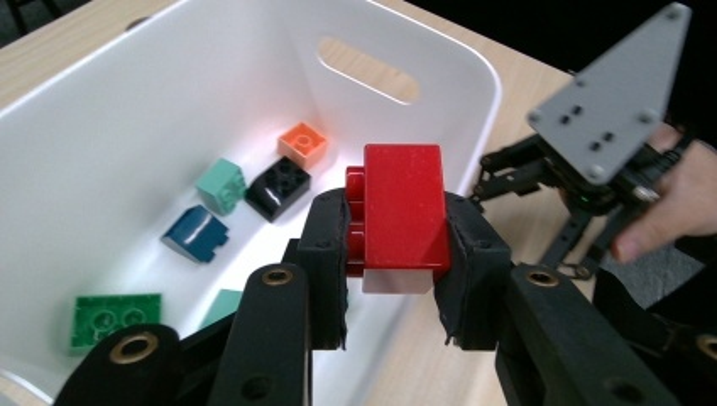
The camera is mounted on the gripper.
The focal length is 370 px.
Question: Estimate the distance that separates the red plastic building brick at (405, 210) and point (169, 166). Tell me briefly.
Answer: ~0.230 metres

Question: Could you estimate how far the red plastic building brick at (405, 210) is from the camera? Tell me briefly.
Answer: About 0.082 metres.

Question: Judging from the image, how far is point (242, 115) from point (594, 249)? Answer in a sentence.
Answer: It comes to 0.268 metres.

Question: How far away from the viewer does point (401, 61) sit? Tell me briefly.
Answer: Depth: 0.246 metres.

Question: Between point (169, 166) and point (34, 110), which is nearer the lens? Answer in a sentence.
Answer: Point (34, 110) sits closer.

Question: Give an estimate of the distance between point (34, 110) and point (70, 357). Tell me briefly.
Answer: Approximately 0.147 metres.

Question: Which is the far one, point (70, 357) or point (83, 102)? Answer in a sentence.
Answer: Point (70, 357) lies farther out.

